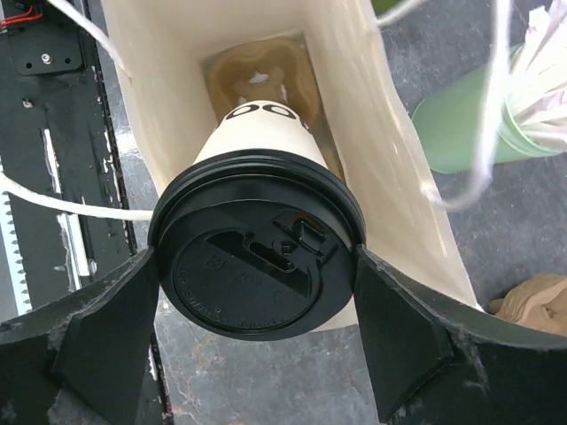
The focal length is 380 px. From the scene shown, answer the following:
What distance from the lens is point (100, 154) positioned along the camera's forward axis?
16.47 inches

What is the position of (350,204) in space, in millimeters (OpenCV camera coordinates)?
(24, -3, 141)

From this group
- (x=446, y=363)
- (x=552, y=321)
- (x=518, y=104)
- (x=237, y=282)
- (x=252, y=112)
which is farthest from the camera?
(x=552, y=321)

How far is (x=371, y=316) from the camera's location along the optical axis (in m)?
0.123

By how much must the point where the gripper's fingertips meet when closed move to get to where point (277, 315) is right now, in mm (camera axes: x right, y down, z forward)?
(8, 23, 0)

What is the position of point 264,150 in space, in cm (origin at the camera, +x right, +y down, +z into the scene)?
(-0.7, -2.2, 13.5)

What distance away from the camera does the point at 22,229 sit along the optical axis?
15.57 inches

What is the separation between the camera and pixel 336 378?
471 mm

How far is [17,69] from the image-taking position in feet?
1.289

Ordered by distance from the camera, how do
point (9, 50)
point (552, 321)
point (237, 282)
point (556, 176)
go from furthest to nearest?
point (556, 176)
point (552, 321)
point (9, 50)
point (237, 282)

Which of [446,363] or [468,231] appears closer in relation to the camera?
[446,363]

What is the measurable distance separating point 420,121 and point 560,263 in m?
0.283

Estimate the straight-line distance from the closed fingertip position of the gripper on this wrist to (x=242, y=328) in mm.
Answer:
30

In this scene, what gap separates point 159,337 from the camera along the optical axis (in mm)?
428

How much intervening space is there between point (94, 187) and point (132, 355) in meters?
0.358

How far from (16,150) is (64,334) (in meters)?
0.418

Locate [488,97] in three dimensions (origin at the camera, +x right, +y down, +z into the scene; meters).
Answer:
(0.192, -0.108, 0.370)

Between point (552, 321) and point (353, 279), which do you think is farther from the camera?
point (552, 321)

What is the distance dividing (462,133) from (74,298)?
416mm

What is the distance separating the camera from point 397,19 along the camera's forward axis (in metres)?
0.493

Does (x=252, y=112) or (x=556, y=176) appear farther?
(x=556, y=176)

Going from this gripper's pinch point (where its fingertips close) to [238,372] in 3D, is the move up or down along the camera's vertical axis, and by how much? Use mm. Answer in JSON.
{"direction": "down", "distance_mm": 171}

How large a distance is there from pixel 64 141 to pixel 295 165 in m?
0.375

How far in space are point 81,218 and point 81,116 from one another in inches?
4.49

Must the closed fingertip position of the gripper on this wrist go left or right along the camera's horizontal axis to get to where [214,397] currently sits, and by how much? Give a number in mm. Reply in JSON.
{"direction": "left", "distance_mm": 70}

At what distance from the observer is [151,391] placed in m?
0.424

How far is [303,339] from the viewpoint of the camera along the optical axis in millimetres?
464
